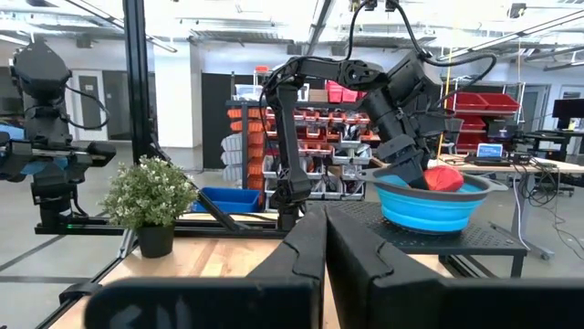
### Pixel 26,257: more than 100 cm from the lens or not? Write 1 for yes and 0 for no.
1

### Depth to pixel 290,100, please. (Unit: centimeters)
Somewhere near 73.8 cm.

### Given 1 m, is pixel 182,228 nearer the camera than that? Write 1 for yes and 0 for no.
1

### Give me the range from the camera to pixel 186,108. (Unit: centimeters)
Roughly 529.8 cm.

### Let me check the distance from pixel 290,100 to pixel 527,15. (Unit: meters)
About 5.562 m apart.

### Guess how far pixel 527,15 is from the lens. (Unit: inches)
174.4 in.

